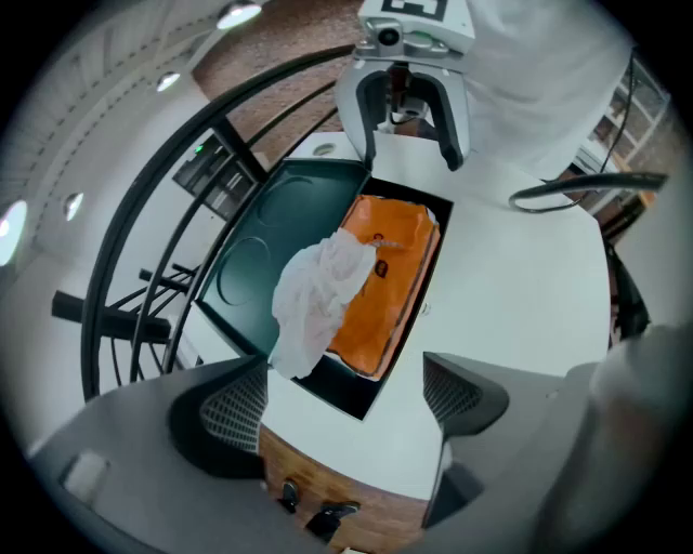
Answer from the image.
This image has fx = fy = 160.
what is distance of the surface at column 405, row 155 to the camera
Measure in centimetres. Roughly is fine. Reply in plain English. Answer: Looking through the camera, the surface at column 405, row 155 is about 27 centimetres away.
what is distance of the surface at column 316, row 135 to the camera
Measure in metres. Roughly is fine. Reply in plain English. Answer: The depth of the surface at column 316, row 135 is 0.37 metres.
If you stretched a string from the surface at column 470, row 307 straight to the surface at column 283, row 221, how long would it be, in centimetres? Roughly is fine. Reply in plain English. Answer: In the real scene, the surface at column 470, row 307 and the surface at column 283, row 221 are separated by 27 centimetres, point to point.
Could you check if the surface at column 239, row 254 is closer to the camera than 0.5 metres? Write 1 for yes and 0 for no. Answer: 1
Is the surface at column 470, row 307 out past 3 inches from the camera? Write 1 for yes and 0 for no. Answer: 1
